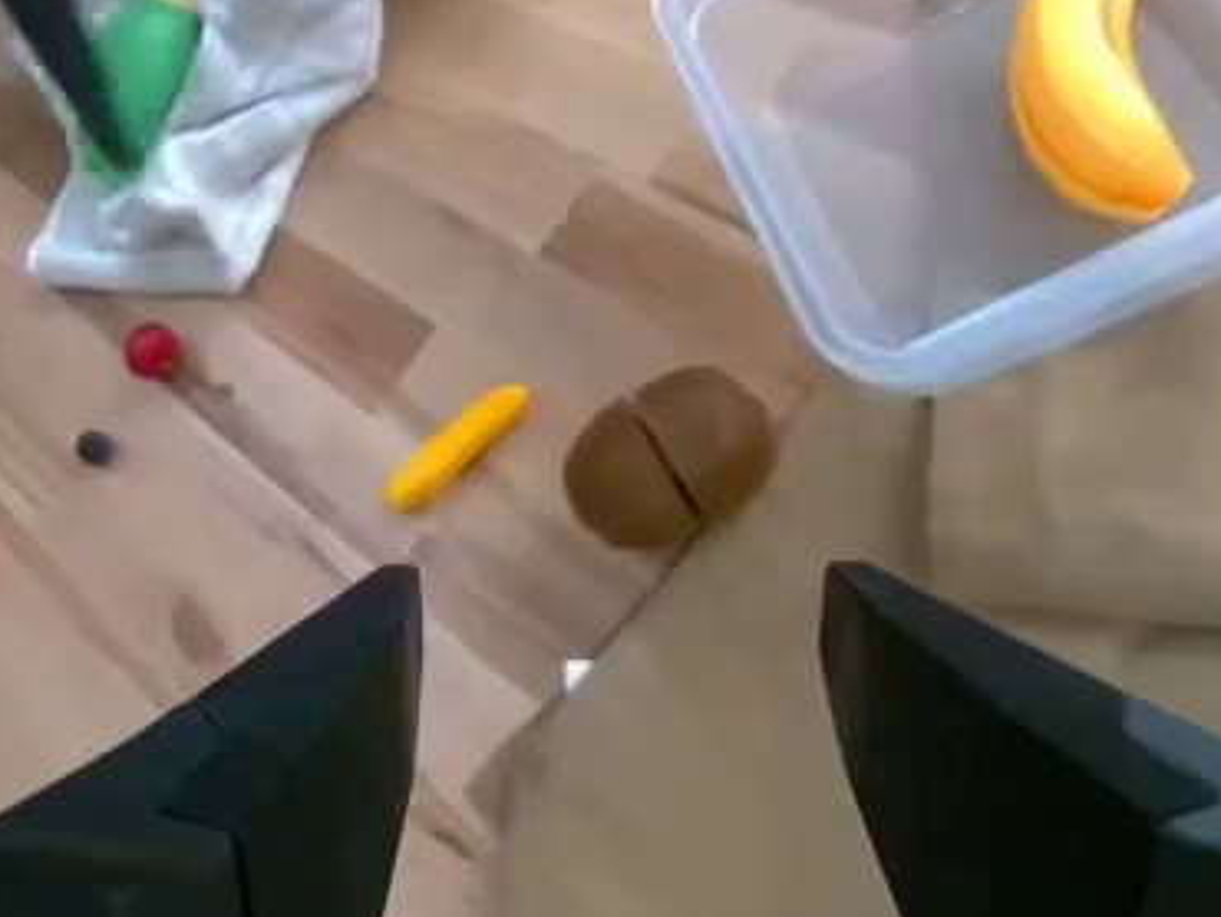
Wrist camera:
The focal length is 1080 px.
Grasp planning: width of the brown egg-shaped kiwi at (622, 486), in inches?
That'd be about 1.2 in.
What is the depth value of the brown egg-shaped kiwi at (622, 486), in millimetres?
It's roughly 323 mm from the lens.
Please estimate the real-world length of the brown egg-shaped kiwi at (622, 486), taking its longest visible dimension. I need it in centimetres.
My estimate is 4.3 cm.
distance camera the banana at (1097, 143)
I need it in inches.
Around 12.4 in.
